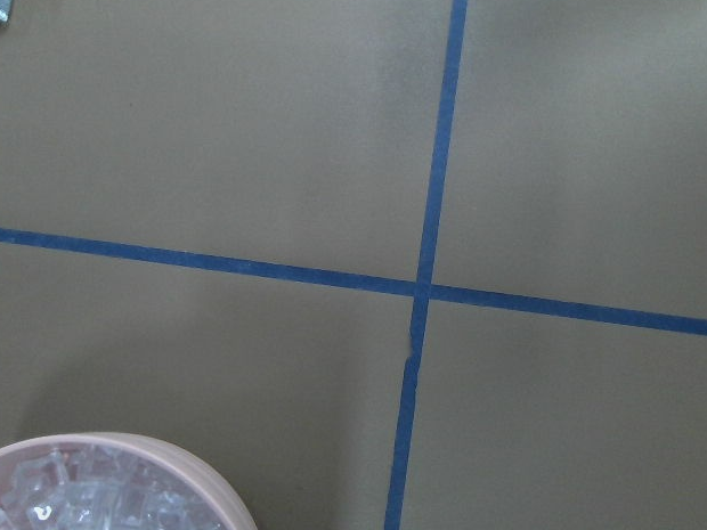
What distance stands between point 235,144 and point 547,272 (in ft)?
0.746

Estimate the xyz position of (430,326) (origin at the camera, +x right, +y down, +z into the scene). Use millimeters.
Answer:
(51, 41, 347)

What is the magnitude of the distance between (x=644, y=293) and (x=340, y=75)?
0.247m

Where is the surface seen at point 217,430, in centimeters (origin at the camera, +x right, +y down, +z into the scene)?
(-9.1, 11.1, 35.2)

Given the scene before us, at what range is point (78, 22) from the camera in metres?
0.379

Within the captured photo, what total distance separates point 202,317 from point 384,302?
12.4 centimetres

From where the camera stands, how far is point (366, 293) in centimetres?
35.2

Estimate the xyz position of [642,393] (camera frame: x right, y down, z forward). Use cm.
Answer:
(18.4, 8.2, 33.6)

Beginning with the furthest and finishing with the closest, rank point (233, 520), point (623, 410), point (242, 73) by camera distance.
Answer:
point (242, 73) → point (623, 410) → point (233, 520)

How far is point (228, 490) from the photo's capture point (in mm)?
288

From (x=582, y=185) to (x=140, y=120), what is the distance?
0.999 ft

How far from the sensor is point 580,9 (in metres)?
0.353

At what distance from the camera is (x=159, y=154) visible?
36.8cm

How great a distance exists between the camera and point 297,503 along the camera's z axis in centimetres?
34.6

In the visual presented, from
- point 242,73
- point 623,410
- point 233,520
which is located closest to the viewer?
point 233,520

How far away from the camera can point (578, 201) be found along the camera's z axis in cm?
34.5

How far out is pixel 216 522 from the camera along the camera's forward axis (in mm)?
296

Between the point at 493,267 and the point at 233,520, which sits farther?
the point at 493,267

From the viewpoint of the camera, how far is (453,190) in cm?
35.2

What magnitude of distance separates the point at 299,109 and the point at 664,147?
0.242 meters

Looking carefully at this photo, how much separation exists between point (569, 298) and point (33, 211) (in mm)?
373

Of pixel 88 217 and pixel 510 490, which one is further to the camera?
pixel 88 217
